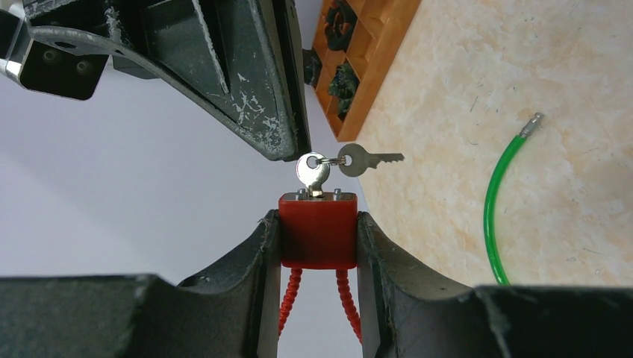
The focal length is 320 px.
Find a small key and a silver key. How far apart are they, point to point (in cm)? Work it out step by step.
Small key: at (366, 160), depth ~ 14.1 cm
Silver key: at (313, 175), depth ~ 13.7 cm
Gap in the image plane ~ 2.4 cm
Depth gap = 14.1 - 13.7 = 0.4 cm
Total distance = sqrt(gap in the image plane**2 + depth gap**2) = sqrt(2.4**2 + 0.4**2) = 2.4 cm
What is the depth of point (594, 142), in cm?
32.4
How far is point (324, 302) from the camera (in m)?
0.678
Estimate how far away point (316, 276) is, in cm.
69.4
